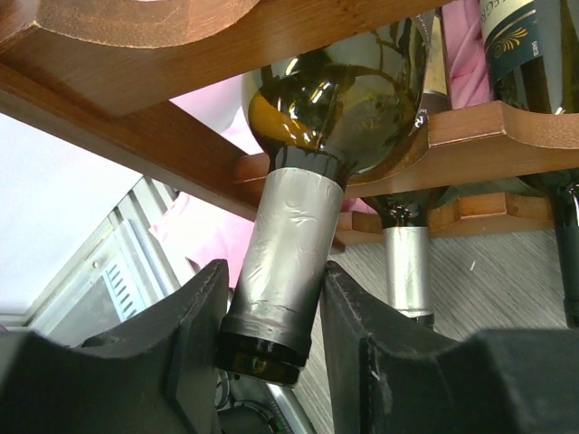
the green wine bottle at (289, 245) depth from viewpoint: 12.4 cm.
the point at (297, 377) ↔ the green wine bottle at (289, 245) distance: 4.0 cm.
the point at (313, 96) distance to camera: 12.9 cm.
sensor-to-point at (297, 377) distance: 11.8 cm.
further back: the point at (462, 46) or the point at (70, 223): The point at (70, 223).
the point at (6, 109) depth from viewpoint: 11.2 cm.
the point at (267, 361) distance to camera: 11.3 cm.
